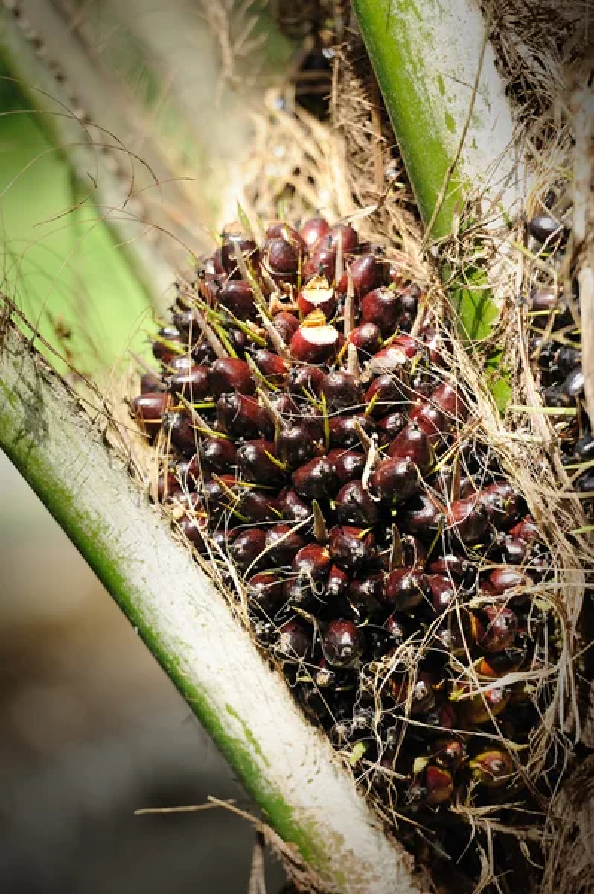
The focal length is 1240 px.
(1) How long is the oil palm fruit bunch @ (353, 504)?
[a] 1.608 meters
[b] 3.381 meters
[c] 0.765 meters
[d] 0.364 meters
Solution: d
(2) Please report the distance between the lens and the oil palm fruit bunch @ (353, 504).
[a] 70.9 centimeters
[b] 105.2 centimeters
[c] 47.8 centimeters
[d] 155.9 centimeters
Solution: a
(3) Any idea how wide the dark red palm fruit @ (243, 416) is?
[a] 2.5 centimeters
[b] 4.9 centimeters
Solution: a
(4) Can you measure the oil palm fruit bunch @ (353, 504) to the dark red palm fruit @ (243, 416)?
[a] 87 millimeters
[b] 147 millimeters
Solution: a
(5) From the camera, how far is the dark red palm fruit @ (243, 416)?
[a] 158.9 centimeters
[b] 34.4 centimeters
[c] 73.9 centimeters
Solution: c
